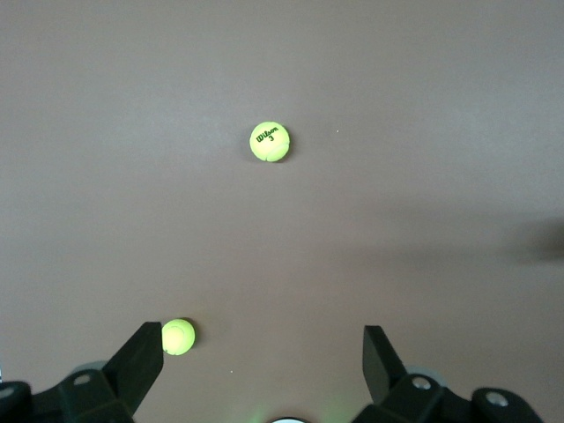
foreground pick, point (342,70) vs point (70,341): Point (342,70).
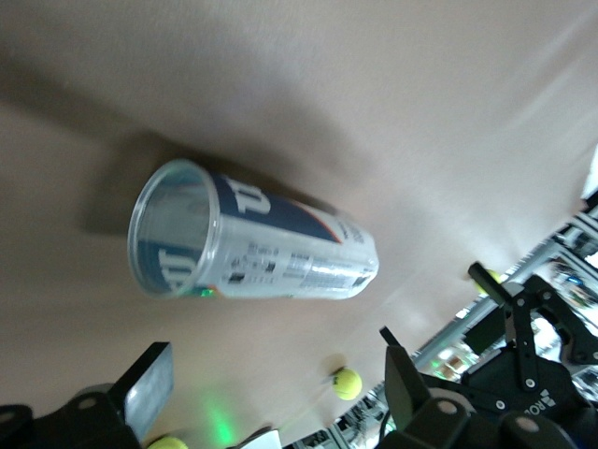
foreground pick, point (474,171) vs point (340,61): Point (340,61).
